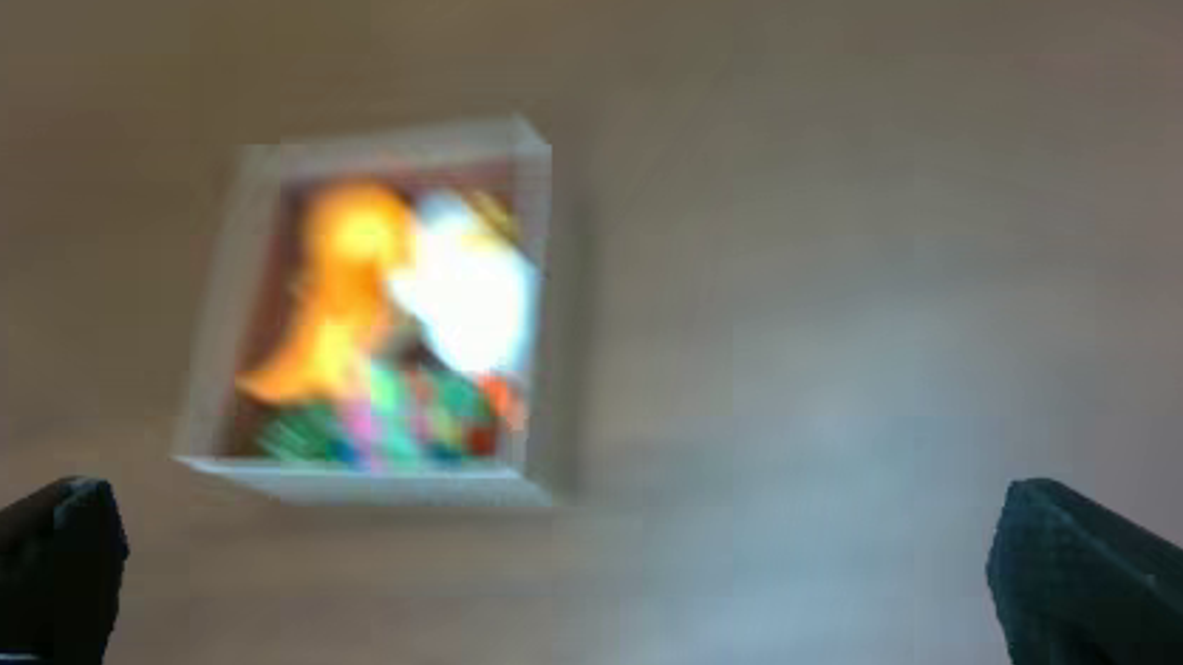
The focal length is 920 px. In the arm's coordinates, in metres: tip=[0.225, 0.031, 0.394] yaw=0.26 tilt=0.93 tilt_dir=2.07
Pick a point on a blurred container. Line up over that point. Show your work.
Blurred container: at (366, 476)
Spot straight below the gripper: (796, 628)
Error right in the image ~ -0.213 m
Error up in the image ~ 0.073 m
Image right, in the arm's axes = (cos(yaw), sin(yaw)) = (cos(0.26), sin(0.26)) = (0.966, 0.257)
Image up, in the arm's axes = (-sin(yaw), cos(yaw)) = (-0.257, 0.966)
Move = error right * image right + error up * image up = -0.213 * (0.966, 0.257) + 0.073 * (-0.257, 0.966) = (-0.225, 0.016) m
New position = tip + move = (0.225, 0.031) + (-0.225, 0.016) = (0.000, 0.047) m
Length of the move = sqrt((-0.225)**2 + 0.016**2) = 0.226 m
Lined up already (within 0.02 m)? 0.226 >= 0.02, so no
